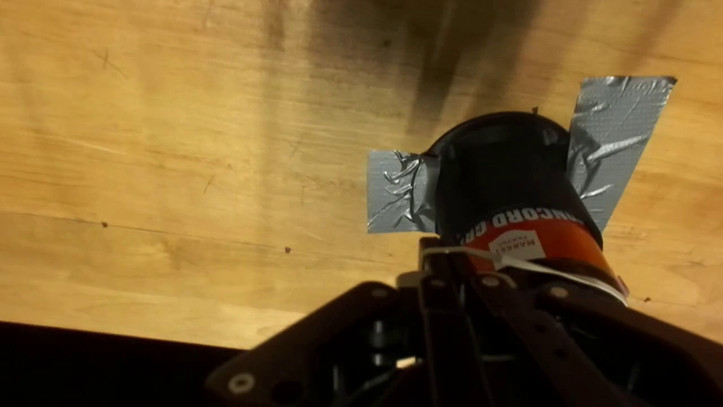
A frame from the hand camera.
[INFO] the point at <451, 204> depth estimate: 0.218 m
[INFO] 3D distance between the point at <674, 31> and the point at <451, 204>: 0.139 m
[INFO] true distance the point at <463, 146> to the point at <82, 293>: 0.348 m
